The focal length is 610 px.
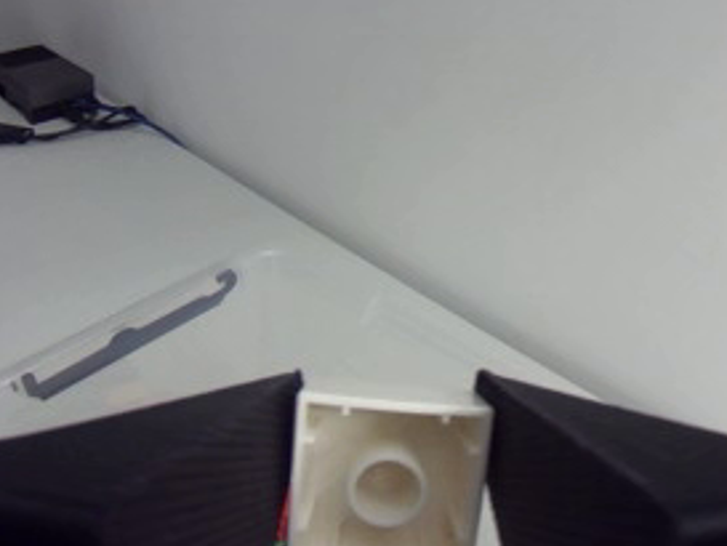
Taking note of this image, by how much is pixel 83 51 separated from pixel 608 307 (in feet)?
3.064

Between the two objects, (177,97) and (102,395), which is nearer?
(102,395)

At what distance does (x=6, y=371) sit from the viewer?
0.693 ft

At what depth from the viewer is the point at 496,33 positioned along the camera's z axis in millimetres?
458

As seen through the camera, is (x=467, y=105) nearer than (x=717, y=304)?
No

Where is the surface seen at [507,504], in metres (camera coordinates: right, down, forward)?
(0.022, 0.037, 0.089)

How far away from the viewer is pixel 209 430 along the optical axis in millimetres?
70

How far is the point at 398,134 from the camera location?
564 mm

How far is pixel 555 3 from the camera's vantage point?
415 millimetres

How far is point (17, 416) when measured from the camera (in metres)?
0.209

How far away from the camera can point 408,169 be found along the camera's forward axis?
1.874 feet

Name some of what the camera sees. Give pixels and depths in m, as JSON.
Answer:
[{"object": "white duplo brick", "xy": [390, 486], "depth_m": 0.100}]

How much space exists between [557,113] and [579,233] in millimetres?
101

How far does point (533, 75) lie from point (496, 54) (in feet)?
0.123

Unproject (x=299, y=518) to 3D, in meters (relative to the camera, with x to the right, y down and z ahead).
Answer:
(-0.011, 0.043, 0.099)

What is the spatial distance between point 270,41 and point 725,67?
468 mm

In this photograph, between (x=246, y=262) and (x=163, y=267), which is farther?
(x=163, y=267)

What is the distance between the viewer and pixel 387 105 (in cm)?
55.9
